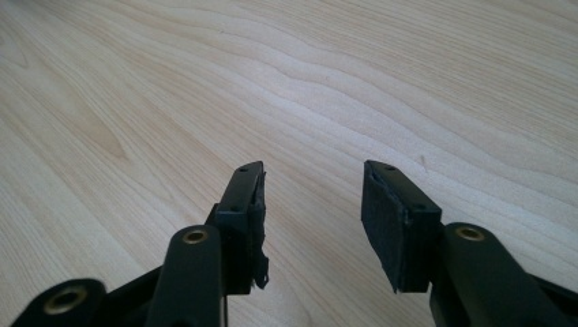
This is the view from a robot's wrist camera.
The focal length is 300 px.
(1) the depth at the point at 229,14? Answer in a sentence.
Solution: It's 22cm away.
(2) The point at 447,136 is how far from the camera? Answer in a sentence.
Solution: I'd say 16cm.
(3) Depth of the point at 554,61 from the viewer? Tell me briefly.
Solution: Roughly 17cm.
(4) Estimate the camera's range to the point at 269,86. Tell me briefly.
Solution: About 19cm.
(5) Is the point at 162,33 in front of the point at 286,61, as seen from the camera? True or false?
Solution: False.
(6) How far does the camera sit from the point at 188,47? Tell me briefly.
Solution: Maybe 22cm.
(7) Let me check the distance from the point at 554,61 to the point at 229,14. Tell me briefly.
Solution: roughly 21cm
(8) Judging from the image, how far is the point at 269,86 from the point at 447,136? Tell me briefly.
Solution: Close to 11cm.
